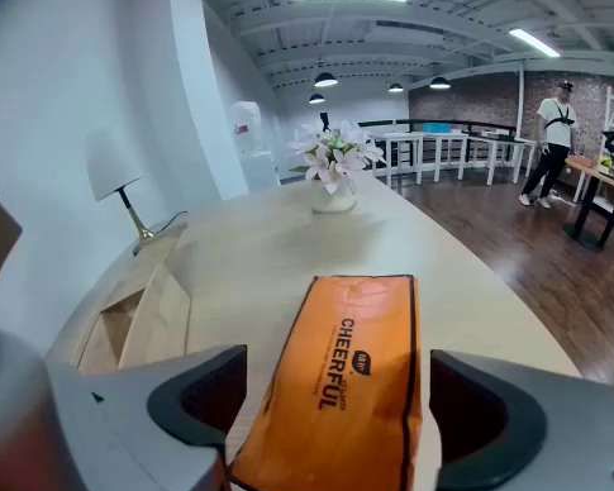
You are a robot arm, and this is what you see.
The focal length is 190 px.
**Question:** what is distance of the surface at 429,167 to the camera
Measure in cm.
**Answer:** ~255.4cm

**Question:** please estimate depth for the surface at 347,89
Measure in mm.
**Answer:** ~4249mm

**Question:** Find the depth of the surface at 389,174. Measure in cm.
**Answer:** ~242.8cm

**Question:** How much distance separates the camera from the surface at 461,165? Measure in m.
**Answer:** ~2.120m

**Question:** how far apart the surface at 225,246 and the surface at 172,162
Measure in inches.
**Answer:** ~36.1in

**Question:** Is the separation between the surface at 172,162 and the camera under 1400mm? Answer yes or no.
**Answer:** yes

